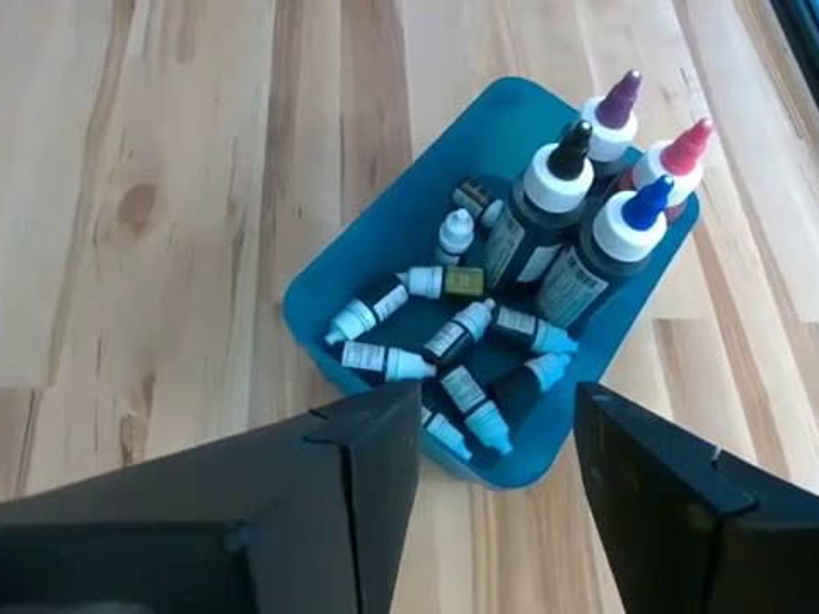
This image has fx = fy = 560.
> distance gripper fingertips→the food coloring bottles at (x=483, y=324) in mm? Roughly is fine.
174
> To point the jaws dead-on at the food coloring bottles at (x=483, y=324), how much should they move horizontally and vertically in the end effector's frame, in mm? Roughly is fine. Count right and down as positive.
(5, 52)
